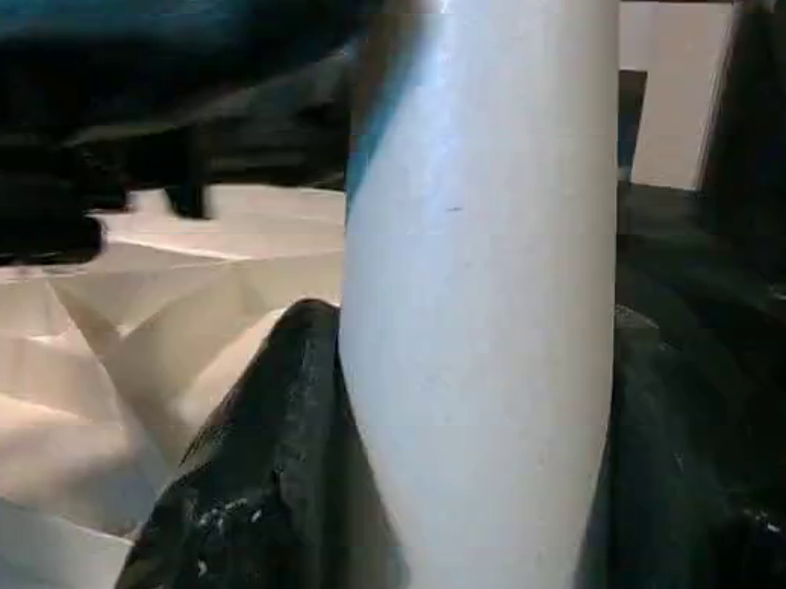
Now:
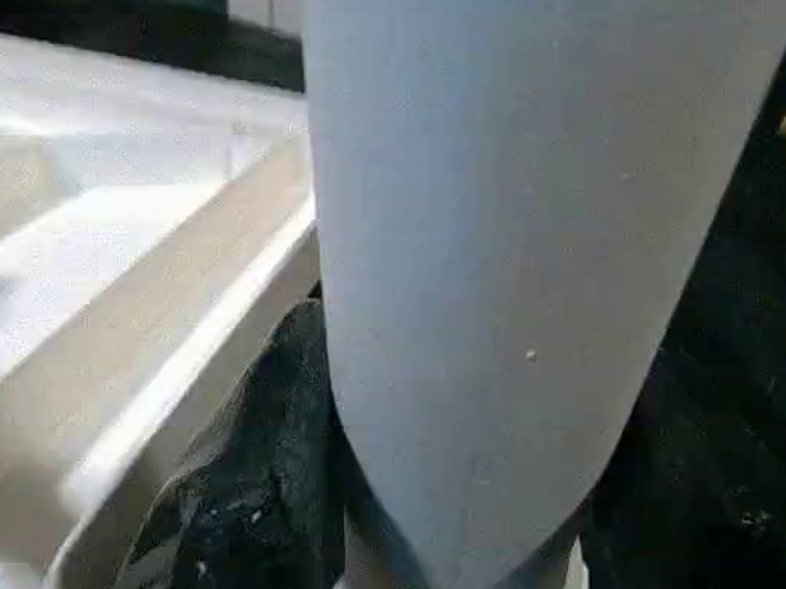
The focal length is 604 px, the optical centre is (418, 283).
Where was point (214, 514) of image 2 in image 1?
on the gripper
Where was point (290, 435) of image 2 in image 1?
on the gripper
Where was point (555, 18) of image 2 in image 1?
out of view
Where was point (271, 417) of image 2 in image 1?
on the gripper
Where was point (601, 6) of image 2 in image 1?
out of view
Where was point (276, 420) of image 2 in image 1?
on the gripper
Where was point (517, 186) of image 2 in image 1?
out of view
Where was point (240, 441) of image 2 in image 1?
on the gripper
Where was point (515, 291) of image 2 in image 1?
out of view
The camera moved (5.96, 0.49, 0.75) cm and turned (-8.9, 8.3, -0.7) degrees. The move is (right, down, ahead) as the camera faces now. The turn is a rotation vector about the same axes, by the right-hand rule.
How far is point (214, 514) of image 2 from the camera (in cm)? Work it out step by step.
In image 1: it moves with the camera, so can't triangulate
Depth ≈ 5.5 cm
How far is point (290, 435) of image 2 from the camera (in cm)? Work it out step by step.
In image 1: it moves with the camera, so can't triangulate
Depth ≈ 6.6 cm
